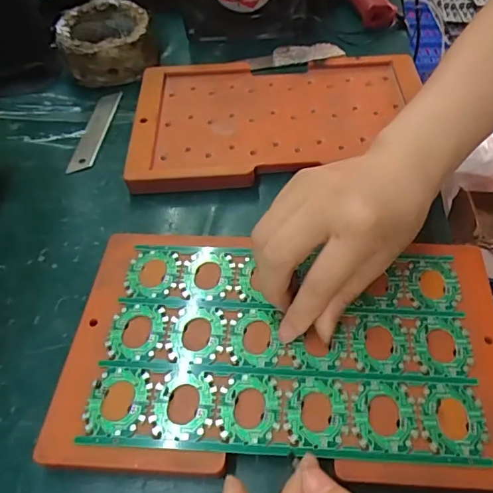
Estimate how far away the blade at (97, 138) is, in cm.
38.8
